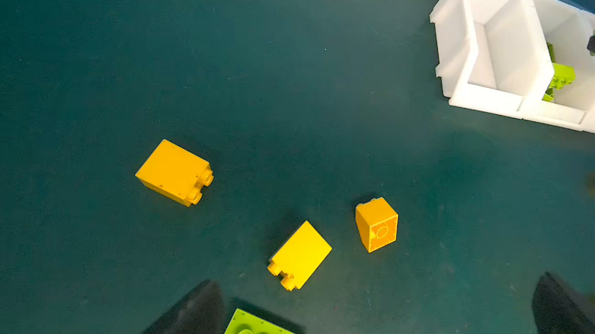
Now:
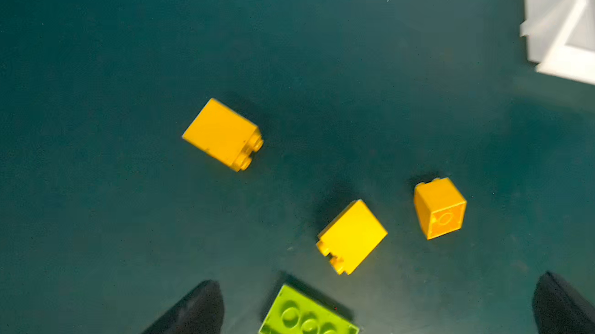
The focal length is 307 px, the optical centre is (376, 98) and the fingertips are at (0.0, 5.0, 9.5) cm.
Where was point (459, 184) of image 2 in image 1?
[392, 202]
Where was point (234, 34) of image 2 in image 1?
[184, 80]
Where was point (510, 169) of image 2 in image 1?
[434, 186]
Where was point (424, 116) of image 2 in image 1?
[360, 146]
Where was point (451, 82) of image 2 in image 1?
[381, 116]
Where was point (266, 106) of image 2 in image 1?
[216, 144]
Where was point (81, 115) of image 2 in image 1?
[24, 162]
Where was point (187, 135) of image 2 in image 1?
[140, 173]
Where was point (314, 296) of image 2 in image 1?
[266, 317]
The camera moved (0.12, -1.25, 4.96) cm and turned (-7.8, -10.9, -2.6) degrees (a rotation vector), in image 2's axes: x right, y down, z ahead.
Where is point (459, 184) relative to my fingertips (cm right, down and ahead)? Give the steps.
In image 1: (392, 202)
Lens distortion: small, but non-square pixels can throw off triangulation
Depth: about 28.0 cm
Right of the camera: about 7.6 cm
Down from the camera: about 7.4 cm
Offset = (right, down, depth) - fingertips = (7.6, 7.4, 28.0) - (0.0, 5.0, 9.5) = (7.6, 2.4, 18.5) cm
If I closed now, would that point be between the fingertips? no
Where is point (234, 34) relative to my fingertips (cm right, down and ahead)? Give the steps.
In image 1: (184, 80)
Lens distortion: small
Without the rotation = (184, 80) rotated by (7.8, 10.9, 2.6) degrees = (257, 34)
Disparity in x = 257 - 234 = 23 px
Pixels from centre = 257 - 376 = -119 px
Depth = (focal length * move right - pixels from centre * move ahead) / disparity = (307 * 0.12 - (-119) * 4.96) / 23 = (36.84 - (-590.24)) / 23 = 627.08 / 23 = 27.3 cm
Right of the camera: about -12.6 cm
Down from the camera: about -5.3 cm
Offset = (right, down, depth) - fingertips = (-12.6, -5.3, 27.3) - (0.0, 5.0, 9.5) = (-12.6, -10.3, 17.8) cm
If I closed now, would that point be between the fingertips? no
